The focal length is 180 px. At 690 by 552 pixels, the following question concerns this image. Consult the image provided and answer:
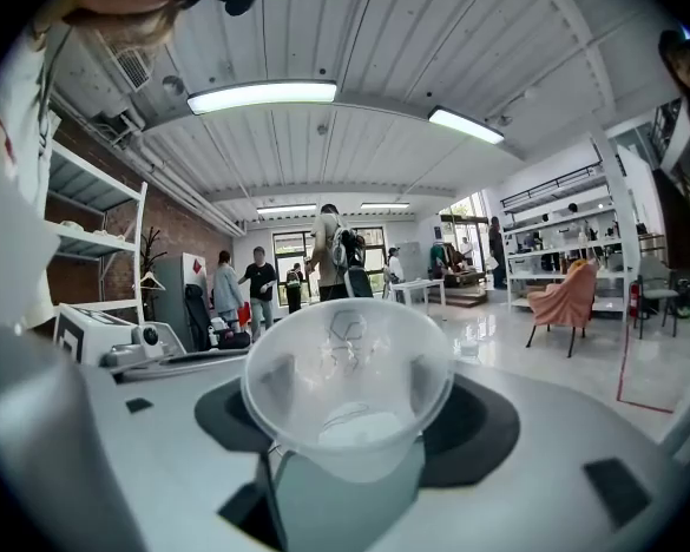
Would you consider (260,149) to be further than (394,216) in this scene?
No

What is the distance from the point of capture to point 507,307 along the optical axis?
278.5cm

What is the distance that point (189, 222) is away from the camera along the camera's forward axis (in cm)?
257.8

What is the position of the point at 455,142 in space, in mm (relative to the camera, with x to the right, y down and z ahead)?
(1723, -2079, 2069)

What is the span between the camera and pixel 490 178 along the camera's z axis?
3.052m

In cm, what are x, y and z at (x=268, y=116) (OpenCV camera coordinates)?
(-88.1, -178.9, 149.2)

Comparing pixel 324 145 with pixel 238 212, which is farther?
pixel 238 212

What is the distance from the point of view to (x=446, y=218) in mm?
5201

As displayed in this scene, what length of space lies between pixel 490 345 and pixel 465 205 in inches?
205.96

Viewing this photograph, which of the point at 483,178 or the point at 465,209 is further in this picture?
the point at 465,209

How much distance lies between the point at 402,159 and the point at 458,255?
13.256 ft

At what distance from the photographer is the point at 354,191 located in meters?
3.327

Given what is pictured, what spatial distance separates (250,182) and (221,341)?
105.77 inches

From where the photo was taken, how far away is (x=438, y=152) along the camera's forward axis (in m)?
2.385

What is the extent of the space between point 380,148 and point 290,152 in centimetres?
134.7

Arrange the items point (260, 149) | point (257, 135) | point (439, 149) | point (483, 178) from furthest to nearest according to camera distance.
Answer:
point (483, 178) > point (439, 149) > point (260, 149) > point (257, 135)

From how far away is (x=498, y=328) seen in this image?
2.074 meters

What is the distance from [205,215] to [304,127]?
2.652 meters

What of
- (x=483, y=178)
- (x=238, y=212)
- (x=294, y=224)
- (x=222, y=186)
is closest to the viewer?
(x=222, y=186)

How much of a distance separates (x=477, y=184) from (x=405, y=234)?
2382 millimetres

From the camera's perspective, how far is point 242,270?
462.7 cm

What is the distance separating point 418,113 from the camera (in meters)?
1.468

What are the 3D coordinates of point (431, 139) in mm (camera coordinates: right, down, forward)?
(1278, -2026, 2075)
